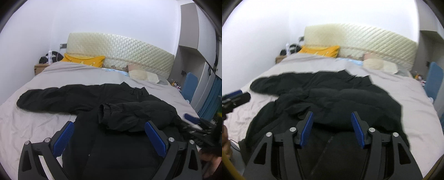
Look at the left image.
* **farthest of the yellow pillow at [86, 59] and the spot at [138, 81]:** the yellow pillow at [86, 59]
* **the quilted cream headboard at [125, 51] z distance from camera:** 1065 mm
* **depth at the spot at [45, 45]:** 962 mm
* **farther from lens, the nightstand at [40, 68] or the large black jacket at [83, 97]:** the nightstand
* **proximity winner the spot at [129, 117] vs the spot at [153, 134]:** the spot at [153, 134]
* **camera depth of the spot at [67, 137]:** 88 mm
